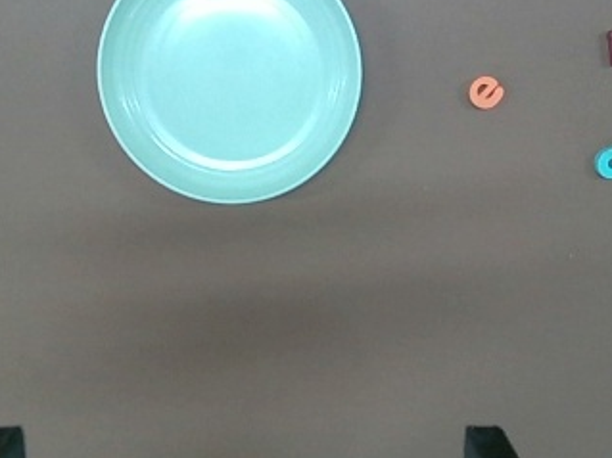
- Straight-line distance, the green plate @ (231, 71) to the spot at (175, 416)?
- About 11.6 inches apart.
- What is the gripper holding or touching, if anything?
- Nothing
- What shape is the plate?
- Round
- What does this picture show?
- An empty turquoise plate lies on a plain grey-brown surface, with a small orange letter e and parts of other small coloured items to the right, and dark gripper tips at the bottom edge.
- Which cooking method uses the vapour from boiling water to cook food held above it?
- Steaming
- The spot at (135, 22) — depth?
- Roughly 21.4 inches.
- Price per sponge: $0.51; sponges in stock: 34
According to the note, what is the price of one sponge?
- One sponge costs $0.51.
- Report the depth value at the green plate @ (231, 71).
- The green plate @ (231, 71) sits about 22.2 inches away.
